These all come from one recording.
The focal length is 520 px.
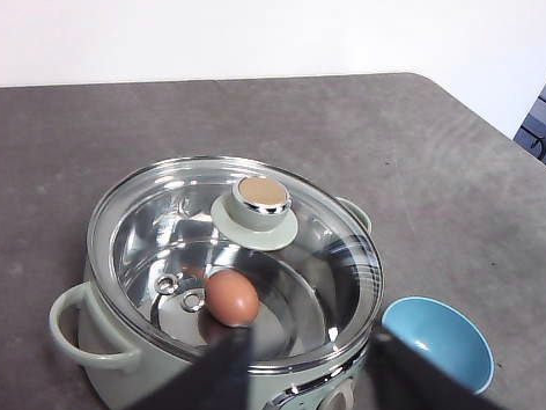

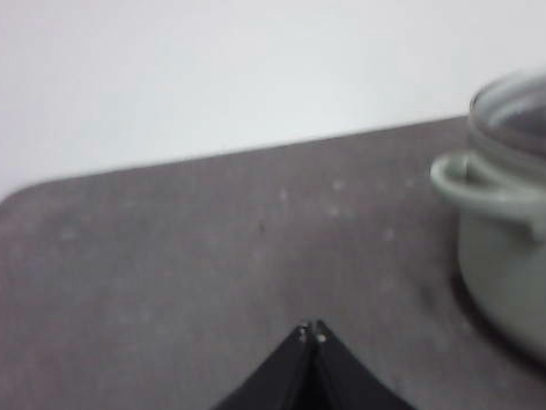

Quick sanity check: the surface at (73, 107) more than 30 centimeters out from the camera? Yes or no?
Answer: yes
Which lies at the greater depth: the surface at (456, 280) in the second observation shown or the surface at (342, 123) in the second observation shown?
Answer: surface at (342, 123) in the second observation shown
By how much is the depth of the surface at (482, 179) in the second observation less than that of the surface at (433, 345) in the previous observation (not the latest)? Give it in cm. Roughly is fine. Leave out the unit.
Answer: 27
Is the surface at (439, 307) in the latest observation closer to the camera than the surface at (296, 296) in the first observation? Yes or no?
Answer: yes
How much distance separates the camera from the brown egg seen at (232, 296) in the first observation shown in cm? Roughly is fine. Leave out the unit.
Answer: 46
